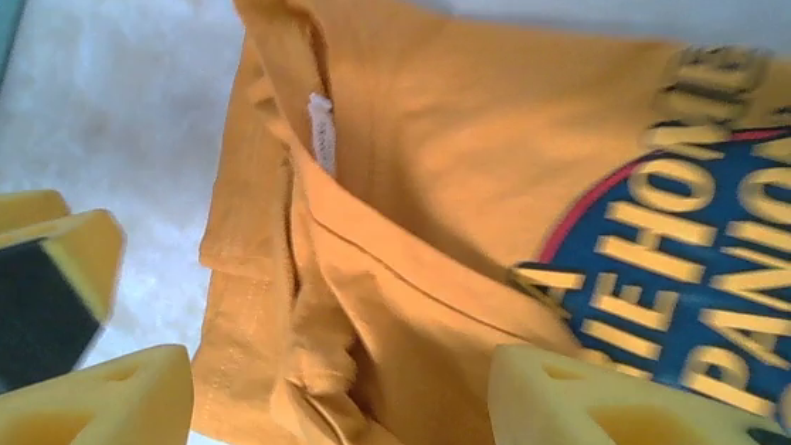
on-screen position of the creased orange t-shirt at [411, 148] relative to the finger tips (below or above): Above.
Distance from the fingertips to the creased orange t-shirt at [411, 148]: 5.6 inches.
